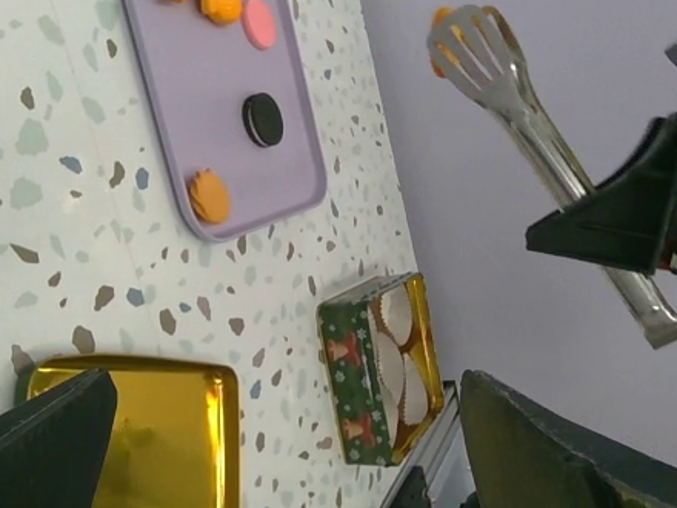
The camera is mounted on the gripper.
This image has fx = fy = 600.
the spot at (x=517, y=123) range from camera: 0.426 meters.
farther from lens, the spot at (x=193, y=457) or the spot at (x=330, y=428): The spot at (x=330, y=428).
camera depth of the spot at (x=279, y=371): 0.518 meters.
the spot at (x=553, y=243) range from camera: 0.413 meters.
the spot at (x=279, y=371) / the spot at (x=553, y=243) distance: 0.249 meters.
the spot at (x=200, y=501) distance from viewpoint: 0.410 meters.
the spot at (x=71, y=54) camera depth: 0.366 meters.
